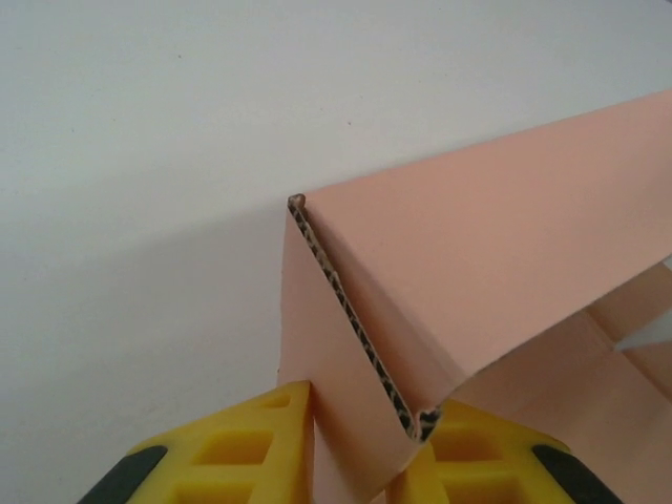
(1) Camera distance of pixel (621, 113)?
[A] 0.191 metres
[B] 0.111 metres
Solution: B
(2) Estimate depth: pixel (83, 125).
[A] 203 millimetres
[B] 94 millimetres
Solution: A
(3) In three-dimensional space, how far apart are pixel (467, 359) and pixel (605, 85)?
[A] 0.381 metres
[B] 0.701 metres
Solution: A
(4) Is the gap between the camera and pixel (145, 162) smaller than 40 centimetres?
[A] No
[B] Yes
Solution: B
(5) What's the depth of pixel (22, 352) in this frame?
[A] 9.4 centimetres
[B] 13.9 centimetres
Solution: B
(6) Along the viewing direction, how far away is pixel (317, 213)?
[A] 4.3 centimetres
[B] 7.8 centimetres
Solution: B
